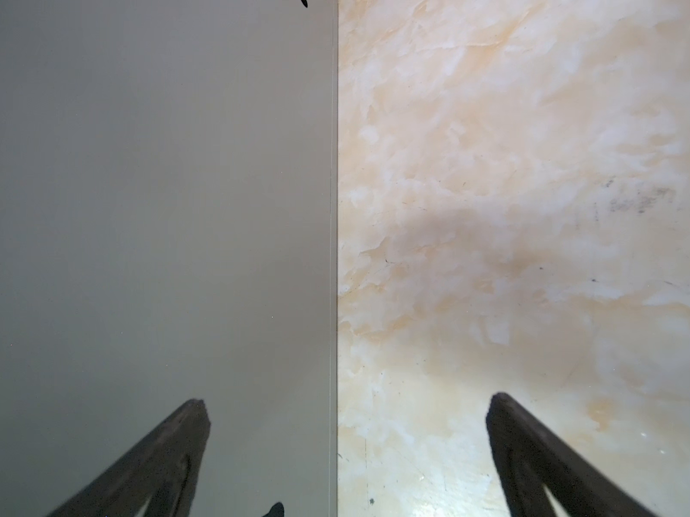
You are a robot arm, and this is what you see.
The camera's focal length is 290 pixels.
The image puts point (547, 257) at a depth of 6.8 inches.
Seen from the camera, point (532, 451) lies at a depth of 3.0 inches.
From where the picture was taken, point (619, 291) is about 6.0 inches away.
